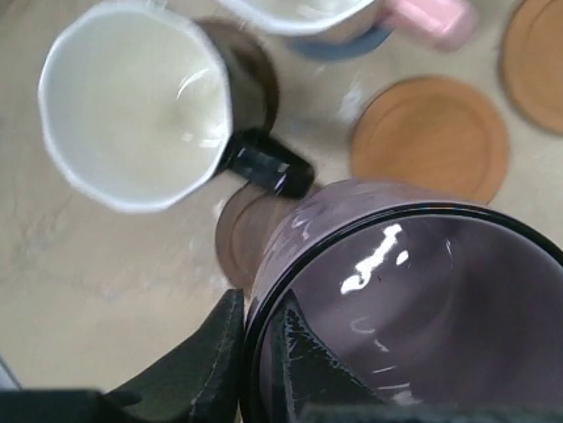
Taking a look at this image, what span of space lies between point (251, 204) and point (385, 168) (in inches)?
3.41

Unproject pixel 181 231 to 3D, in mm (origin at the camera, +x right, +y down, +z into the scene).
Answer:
(-67, 14, 345)

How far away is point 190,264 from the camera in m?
0.348

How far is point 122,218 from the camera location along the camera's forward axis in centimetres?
35.1

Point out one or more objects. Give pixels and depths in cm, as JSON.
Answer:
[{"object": "dark brown coaster", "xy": [244, 239], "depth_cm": 33.2}, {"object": "smoky purple cup", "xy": [441, 302], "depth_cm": 20.1}, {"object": "black cup", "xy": [139, 105], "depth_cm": 28.7}]

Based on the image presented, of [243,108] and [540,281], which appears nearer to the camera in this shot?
[540,281]

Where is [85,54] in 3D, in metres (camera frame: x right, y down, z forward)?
(-0.084, -0.067, 0.221)

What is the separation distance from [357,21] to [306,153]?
121mm

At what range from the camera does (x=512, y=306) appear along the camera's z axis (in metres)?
0.160

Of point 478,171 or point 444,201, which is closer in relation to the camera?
point 444,201

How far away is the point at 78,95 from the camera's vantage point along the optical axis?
232mm

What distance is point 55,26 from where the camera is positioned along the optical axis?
0.333m

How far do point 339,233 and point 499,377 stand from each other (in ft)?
0.287

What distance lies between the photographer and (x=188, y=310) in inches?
13.99

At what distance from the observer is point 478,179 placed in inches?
11.61

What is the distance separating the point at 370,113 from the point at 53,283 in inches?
10.04

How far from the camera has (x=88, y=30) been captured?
21.0cm

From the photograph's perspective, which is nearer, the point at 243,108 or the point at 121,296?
the point at 243,108
